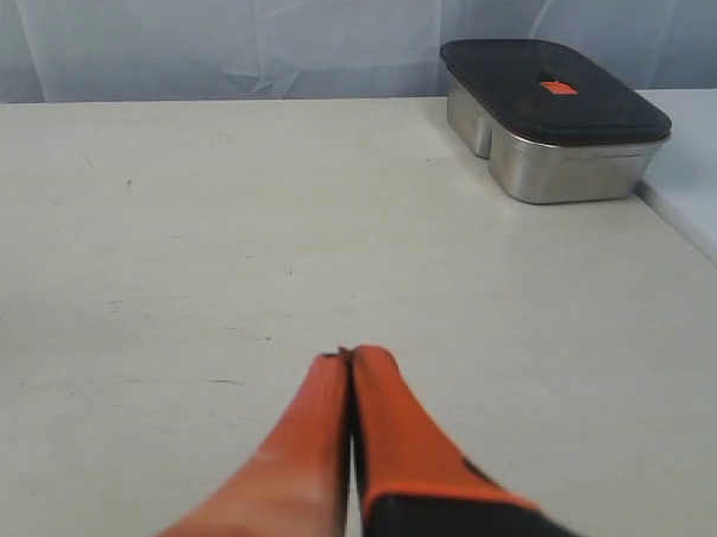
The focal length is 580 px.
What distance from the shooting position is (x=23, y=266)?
0.404 metres

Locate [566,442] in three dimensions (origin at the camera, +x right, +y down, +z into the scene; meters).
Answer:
(0.110, 0.092, 0.321)

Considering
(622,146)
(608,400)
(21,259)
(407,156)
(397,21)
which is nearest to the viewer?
(608,400)

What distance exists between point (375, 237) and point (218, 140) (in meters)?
0.214

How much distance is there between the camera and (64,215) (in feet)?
1.492

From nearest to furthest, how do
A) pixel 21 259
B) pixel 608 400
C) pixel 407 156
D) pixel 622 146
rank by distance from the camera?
pixel 608 400
pixel 21 259
pixel 622 146
pixel 407 156

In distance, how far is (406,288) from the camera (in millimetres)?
412

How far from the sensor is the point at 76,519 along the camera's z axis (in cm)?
27.1

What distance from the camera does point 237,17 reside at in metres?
0.650

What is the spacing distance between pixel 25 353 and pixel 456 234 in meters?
0.308

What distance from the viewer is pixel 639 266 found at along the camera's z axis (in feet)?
1.472

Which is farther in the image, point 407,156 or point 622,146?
point 407,156

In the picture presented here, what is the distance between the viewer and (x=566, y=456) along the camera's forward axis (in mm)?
314

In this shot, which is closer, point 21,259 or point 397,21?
point 21,259

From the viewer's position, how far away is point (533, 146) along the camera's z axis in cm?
47.3

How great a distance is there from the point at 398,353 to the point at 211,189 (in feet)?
0.774

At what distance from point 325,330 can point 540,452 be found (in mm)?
142

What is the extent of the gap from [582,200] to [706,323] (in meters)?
0.154

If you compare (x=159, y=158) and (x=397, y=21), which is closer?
(x=159, y=158)

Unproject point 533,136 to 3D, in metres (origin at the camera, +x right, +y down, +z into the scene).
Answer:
(0.141, -0.108, 0.474)

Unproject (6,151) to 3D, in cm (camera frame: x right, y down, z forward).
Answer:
(-31.9, -10.6, 52.7)

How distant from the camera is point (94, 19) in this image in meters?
0.626

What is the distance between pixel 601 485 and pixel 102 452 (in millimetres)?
249
